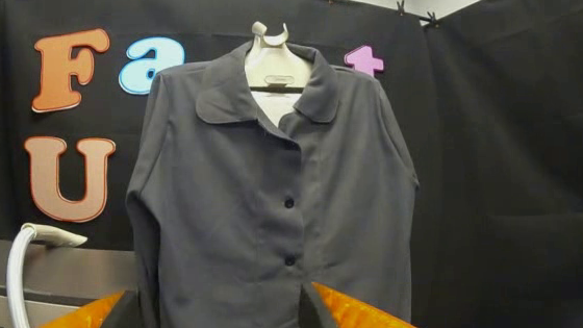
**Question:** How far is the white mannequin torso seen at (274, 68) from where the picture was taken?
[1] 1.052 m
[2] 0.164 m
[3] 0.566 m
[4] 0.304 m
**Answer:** 3

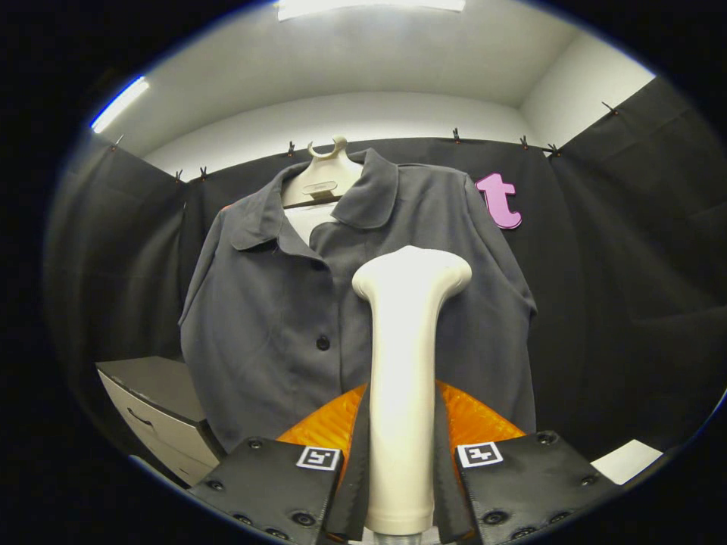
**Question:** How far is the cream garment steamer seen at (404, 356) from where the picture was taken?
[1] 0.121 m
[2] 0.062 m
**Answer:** 1

